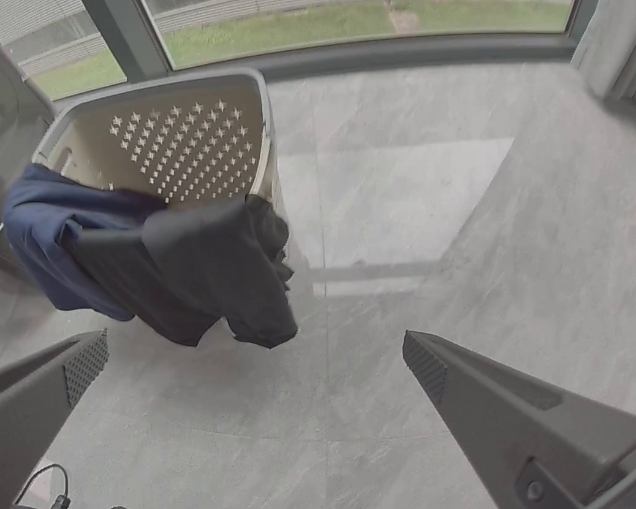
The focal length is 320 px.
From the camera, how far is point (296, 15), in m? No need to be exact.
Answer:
Approx. 0.76 metres.
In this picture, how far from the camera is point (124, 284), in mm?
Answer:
Approx. 384 millimetres.
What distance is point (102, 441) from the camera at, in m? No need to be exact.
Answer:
Approx. 0.52 metres.
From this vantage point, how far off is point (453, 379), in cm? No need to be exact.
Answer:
Approx. 9 centimetres.
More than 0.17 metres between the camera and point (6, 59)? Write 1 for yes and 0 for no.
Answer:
1
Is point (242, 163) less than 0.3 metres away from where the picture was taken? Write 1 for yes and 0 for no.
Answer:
0
